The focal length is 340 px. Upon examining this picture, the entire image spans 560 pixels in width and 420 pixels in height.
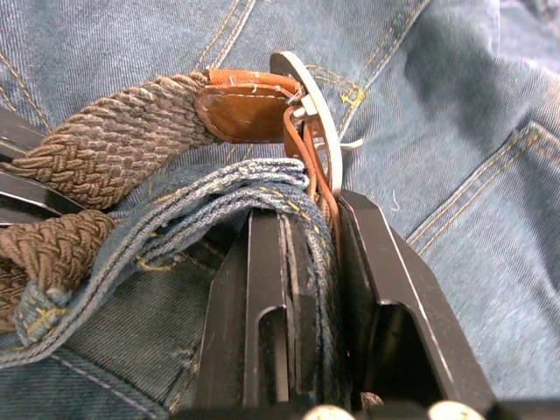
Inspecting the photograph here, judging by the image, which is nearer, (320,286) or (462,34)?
(320,286)

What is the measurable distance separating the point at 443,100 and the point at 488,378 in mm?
127

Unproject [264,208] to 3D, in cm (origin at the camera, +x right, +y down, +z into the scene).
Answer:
(-0.3, 0.1, 7.3)

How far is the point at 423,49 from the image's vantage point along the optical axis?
18.3cm

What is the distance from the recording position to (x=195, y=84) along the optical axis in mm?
94

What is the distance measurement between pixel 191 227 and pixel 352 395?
1.79 inches

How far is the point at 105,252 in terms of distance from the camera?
70mm

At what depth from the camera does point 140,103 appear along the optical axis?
3.63 inches

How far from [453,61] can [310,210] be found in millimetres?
148

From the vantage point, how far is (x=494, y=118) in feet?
0.517

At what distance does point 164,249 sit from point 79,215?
0.101ft

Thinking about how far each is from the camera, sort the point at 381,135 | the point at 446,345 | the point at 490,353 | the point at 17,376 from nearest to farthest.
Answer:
1. the point at 446,345
2. the point at 17,376
3. the point at 490,353
4. the point at 381,135

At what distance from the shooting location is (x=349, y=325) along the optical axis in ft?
0.217

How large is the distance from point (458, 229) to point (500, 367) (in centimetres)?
5.4

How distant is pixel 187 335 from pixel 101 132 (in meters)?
0.063

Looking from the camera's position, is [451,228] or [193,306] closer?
[193,306]

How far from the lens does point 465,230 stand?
14.5 cm

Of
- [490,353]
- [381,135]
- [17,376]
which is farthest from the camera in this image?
[381,135]

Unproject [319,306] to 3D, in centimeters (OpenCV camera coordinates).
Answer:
(0.8, 1.9, 6.5)

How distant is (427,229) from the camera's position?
14.3 cm

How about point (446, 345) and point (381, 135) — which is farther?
point (381, 135)

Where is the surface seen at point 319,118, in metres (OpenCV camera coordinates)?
(0.011, -0.023, 0.090)

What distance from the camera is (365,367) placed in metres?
0.062
